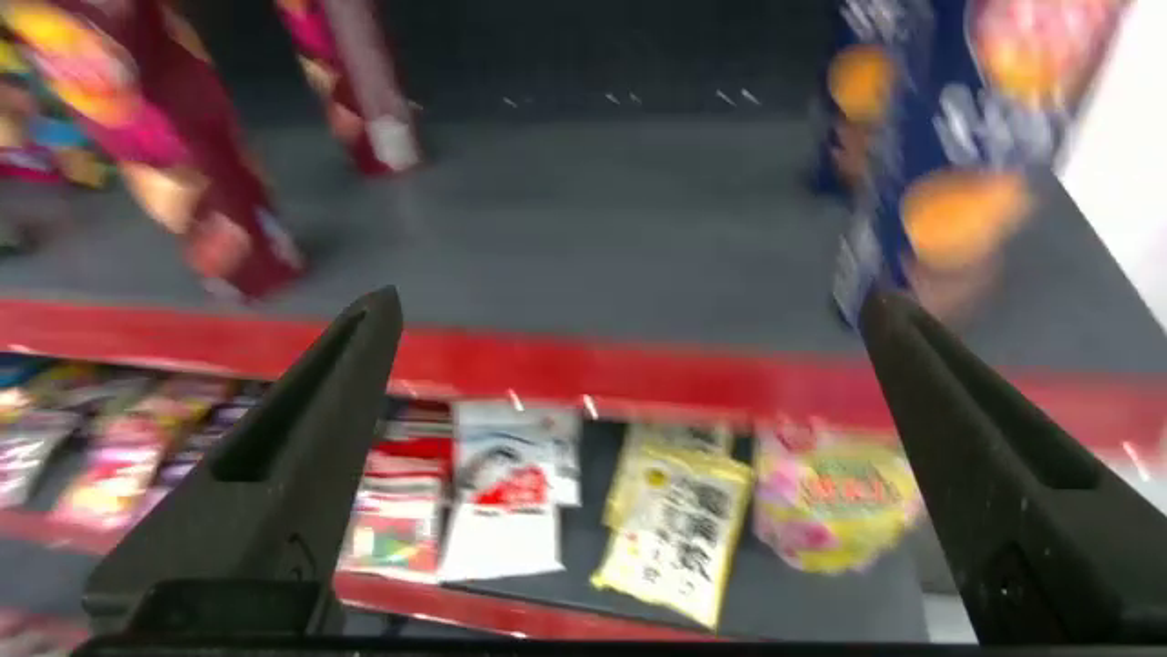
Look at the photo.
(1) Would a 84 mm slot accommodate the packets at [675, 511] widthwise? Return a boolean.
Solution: False
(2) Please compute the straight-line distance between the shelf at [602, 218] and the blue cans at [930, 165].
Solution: Around 232 mm
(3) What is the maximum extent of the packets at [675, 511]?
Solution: Around 184 mm
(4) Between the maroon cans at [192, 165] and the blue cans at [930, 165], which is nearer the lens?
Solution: The blue cans
